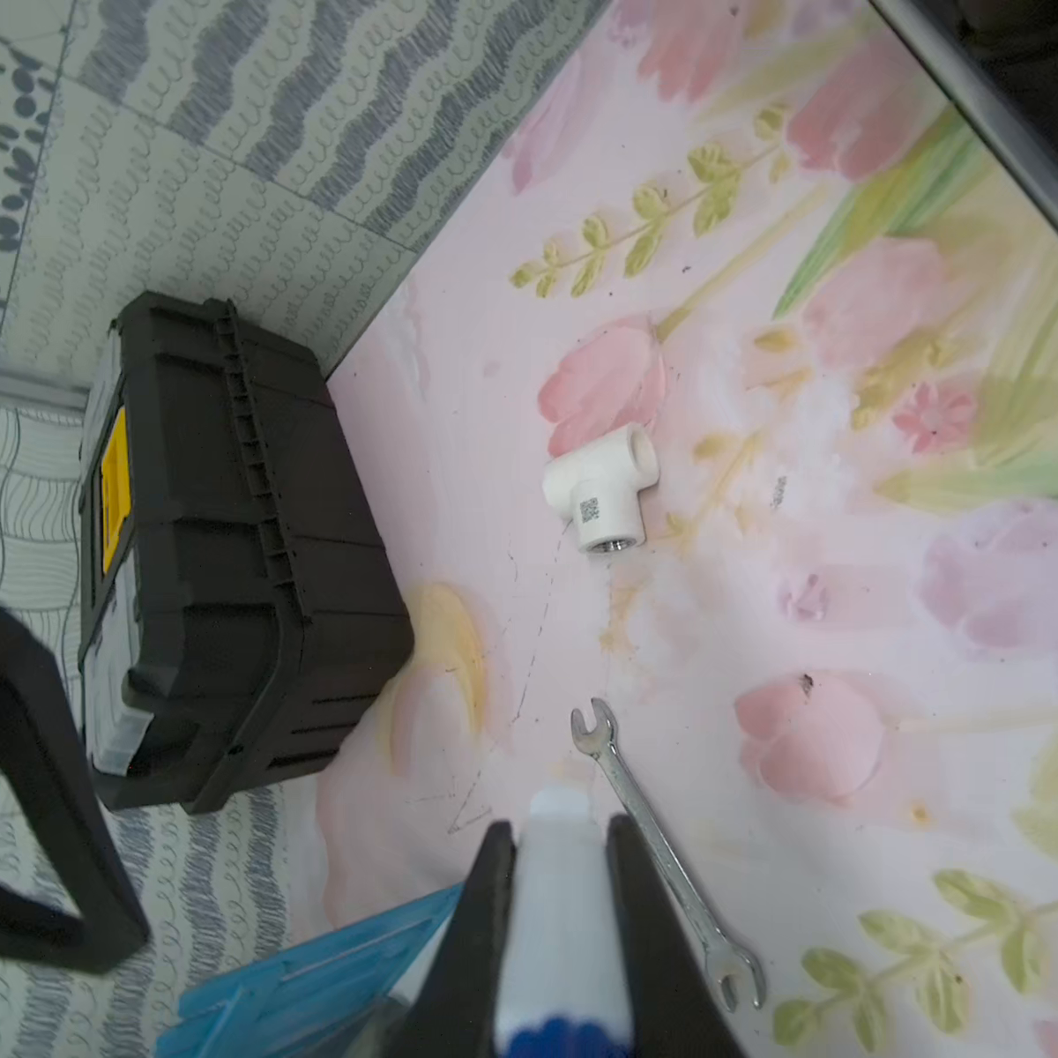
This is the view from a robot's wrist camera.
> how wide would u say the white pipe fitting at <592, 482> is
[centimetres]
5.8 cm.
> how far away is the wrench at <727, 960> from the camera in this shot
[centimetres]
27.3 cm.
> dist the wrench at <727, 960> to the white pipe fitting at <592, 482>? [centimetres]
22.3 cm.
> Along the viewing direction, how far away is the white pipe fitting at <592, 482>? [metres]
0.322 m.
